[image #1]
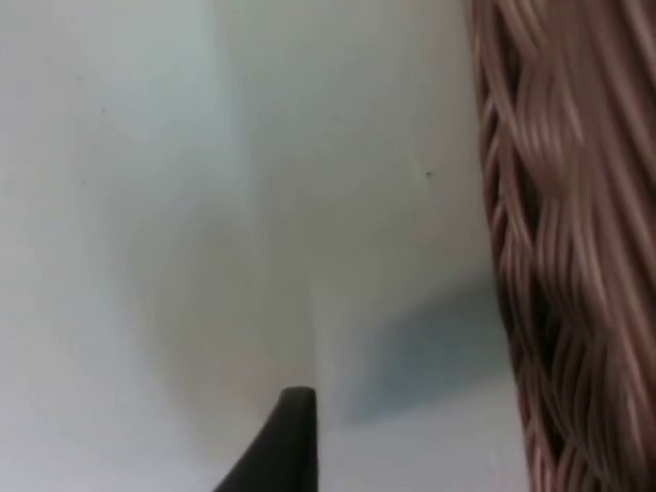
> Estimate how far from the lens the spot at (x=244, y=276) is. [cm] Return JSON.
{"estimate_cm": 12.5}
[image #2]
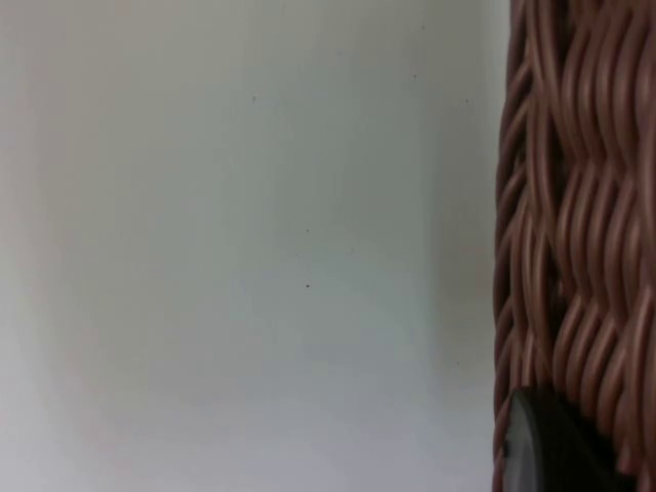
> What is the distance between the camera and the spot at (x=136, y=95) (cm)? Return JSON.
{"estimate_cm": 25.9}
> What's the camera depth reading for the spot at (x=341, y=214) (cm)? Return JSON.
{"estimate_cm": 30.0}
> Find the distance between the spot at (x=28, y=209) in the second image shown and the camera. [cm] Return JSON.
{"estimate_cm": 24.8}
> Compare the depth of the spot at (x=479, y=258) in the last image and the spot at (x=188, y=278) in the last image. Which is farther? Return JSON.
{"estimate": "spot at (x=479, y=258) in the last image"}
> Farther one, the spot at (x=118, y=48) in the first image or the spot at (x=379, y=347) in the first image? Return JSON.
{"estimate": "spot at (x=379, y=347) in the first image"}
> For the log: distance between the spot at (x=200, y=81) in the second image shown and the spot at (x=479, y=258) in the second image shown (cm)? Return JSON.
{"estimate_cm": 16.6}
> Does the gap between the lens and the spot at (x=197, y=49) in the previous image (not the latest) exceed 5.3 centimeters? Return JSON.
{"estimate": true}
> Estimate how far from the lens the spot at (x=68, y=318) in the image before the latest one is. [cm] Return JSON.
{"estimate_cm": 11.7}
